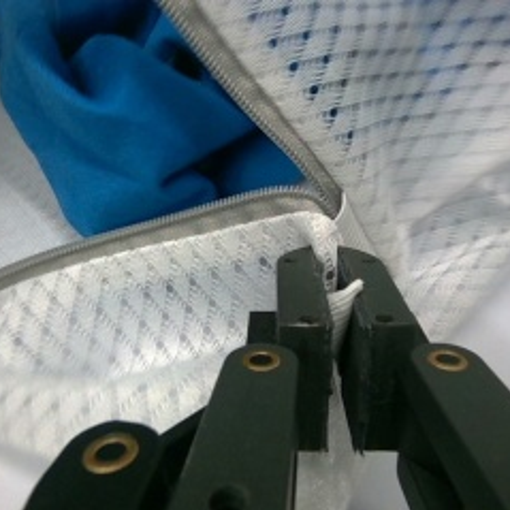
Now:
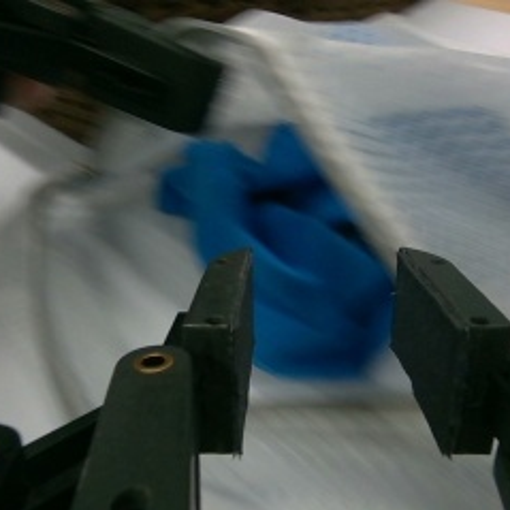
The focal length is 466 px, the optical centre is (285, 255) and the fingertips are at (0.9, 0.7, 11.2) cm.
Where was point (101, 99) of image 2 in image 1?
out of view
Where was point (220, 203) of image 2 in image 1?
[25, 43]
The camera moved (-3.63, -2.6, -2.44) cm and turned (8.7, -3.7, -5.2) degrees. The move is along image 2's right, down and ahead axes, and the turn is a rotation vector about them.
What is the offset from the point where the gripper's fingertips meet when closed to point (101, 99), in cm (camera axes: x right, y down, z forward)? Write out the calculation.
Same point in image 1: out of view, so can't triangulate
Depth: about 13.7 cm
Right of the camera = (x - centre x) * depth / focal length = (101 - 285) * 13.7 / 466 = -5.4 cm
Down from the camera = (y - centre y) * depth / focal length = (99 - 255) * 13.7 / 466 = -4.6 cm
From the fingertips = (right, down, depth) - fingertips = (-5.4, -4.6, 13.7) - (0.9, 0.7, 11.2) = (-6.3, -5.3, 2.5) cm
Is that point where the fingertips would close? no
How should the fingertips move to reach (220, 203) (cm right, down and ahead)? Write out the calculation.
Same point in image 1: (25, 43)
Lens distortion: small
With the camera's turn undone = (25, 43) rotated by (-8.7, 3.7, 5.2) degrees = (92, 109)
Disparity in x = 92 - 220 = -128 px
Pixels from centre = 92 - 285 = -193 px
Depth = (focal length * move right - pixels from centre * move ahead) / disparity = (466 * (-3.63) - (-193) * (-2.44)) / (-128) = (-1691.58 - 470.92) / (-128) = -2162.5 / (-128) = 16.9 cm
Right of the camera = (x - centre x) * depth / focal length = (220 - 285) * 16.9 / 466 = -2.4 cm
Down from the camera = (y - centre y) * depth / focal length = (203 - 255) * 16.9 / 466 = -1.9 cm
From the fingertips = (right, down, depth) - fingertips = (-2.4, -1.9, 16.9) - (0.9, 0.7, 11.2) = (-3.3, -2.6, 5.7) cm
Is that point where the fingertips would close? no
